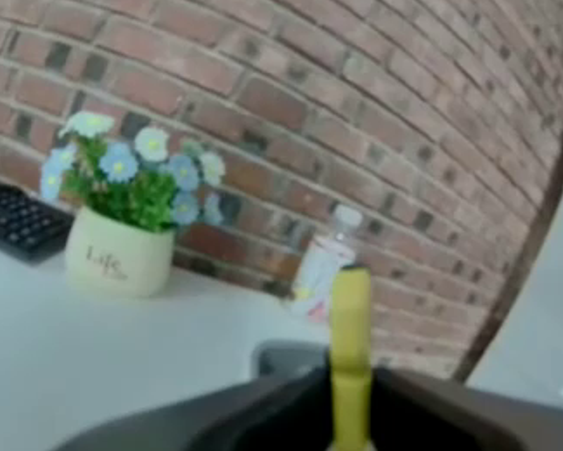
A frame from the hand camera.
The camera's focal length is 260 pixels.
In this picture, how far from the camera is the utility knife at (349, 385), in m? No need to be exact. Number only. 0.08
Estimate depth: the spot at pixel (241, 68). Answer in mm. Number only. 364
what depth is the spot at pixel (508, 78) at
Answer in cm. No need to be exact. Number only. 42
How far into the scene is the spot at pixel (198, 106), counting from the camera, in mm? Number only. 370
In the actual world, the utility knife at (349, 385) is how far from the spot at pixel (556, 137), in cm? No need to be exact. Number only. 92
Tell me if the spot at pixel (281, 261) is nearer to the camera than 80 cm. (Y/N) Y
